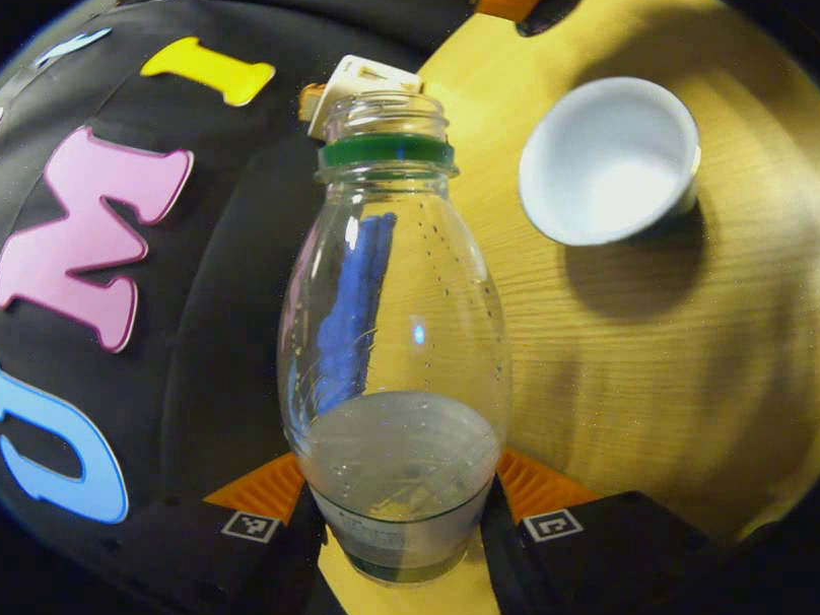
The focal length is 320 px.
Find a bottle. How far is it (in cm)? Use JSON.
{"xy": [395, 351], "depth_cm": 6.9}
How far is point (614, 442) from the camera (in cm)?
12.1
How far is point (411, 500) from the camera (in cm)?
7.1
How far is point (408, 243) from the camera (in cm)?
6.9
